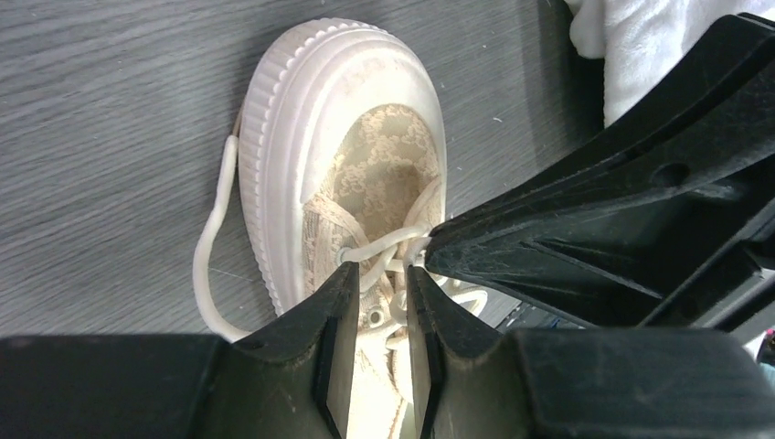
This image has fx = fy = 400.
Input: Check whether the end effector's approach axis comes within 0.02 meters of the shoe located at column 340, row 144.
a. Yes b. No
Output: b. No
